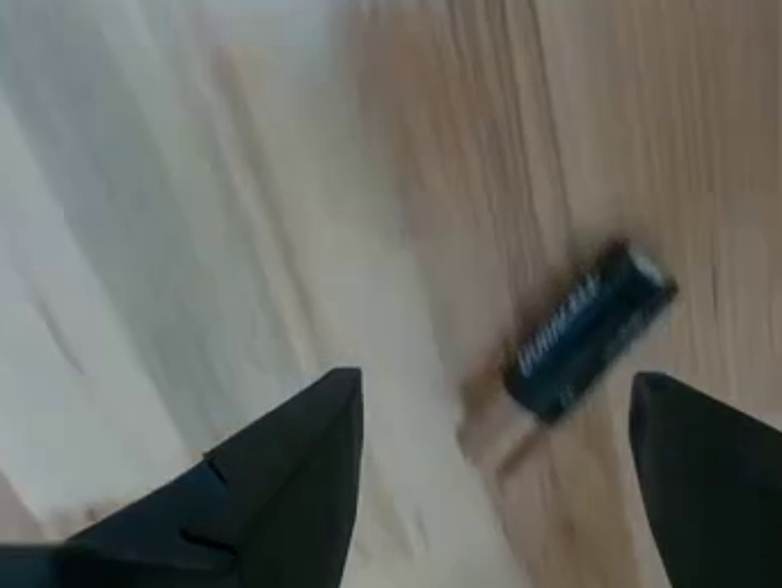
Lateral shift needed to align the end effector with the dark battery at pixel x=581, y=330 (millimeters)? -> right: 15 millimeters
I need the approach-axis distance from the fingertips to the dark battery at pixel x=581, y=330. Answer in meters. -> 0.023 meters
